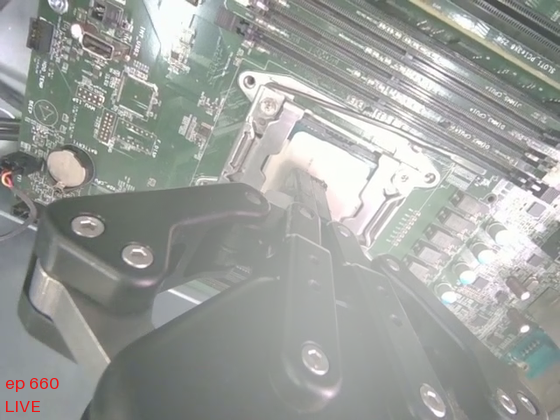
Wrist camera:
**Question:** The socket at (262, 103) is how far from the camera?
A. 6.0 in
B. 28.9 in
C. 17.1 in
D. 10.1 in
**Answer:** A

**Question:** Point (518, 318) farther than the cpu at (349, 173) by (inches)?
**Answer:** 1.0 in

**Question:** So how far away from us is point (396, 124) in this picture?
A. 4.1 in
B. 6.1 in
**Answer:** B

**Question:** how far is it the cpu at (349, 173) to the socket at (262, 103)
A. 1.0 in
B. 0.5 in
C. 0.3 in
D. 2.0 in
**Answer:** D

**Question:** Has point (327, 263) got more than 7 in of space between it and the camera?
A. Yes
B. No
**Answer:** B

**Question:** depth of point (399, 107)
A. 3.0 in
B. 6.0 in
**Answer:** B

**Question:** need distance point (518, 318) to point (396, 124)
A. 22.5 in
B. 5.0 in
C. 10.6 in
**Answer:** B

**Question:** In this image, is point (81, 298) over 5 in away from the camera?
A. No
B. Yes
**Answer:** A

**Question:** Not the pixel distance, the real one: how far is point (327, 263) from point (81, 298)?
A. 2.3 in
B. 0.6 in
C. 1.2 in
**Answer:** A

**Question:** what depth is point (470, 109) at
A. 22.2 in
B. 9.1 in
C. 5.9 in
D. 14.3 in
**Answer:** C

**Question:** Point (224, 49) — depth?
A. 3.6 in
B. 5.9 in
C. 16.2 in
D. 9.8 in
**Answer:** B

